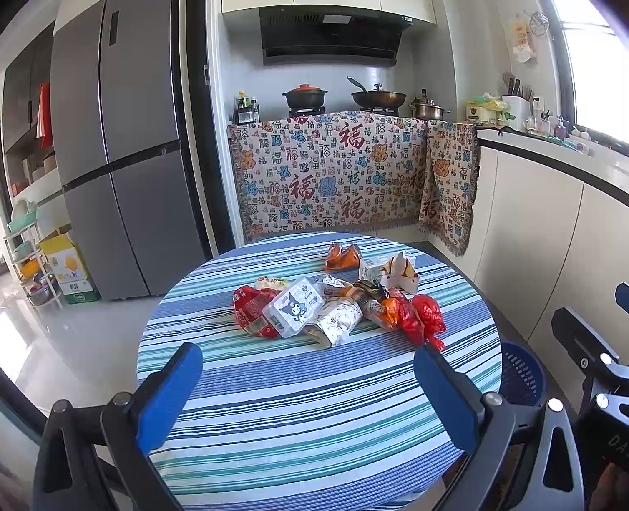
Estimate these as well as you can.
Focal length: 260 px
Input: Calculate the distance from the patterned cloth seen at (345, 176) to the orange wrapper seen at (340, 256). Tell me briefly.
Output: Straight line: 0.713m.
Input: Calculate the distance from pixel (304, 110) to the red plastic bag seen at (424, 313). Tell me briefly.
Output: Straight line: 1.238m.
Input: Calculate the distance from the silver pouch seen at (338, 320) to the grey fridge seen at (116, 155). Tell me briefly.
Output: Straight line: 1.201m.
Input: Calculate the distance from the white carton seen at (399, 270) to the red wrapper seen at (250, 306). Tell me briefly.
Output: Straight line: 0.277m.
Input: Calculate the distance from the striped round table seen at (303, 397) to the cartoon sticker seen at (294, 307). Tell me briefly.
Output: Straight line: 0.129m.
